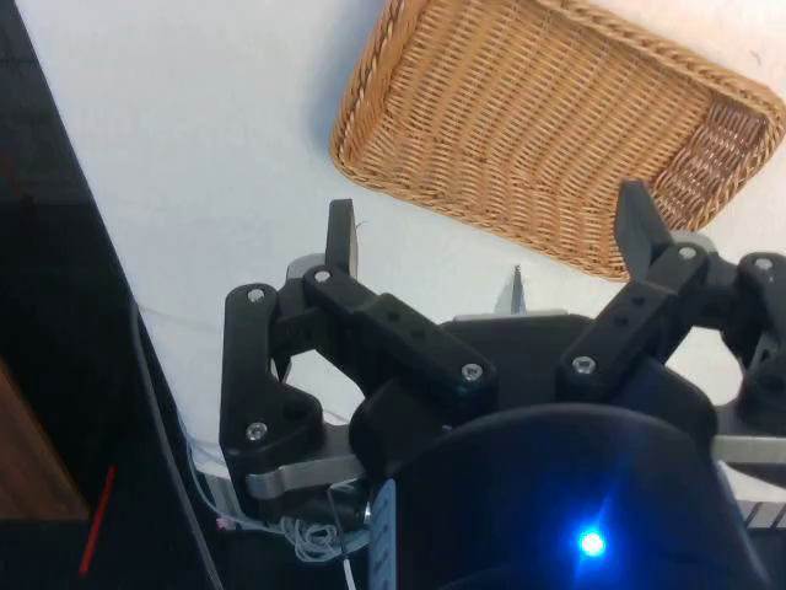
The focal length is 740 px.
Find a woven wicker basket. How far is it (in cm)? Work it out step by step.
Position in the image: (528, 98)
Opposite edges: (365, 50), (736, 194)
Size in the image = √((736 − 365)² + (194 − 50)²) = 398 px
Actual size ≈ 29.7 cm
Distance from the camera = focal length × actual size / size in the image = 740 × 29.7 / 398 = 55.2 cm
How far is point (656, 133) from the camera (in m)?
0.590
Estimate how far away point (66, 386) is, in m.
1.433
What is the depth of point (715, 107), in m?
0.571
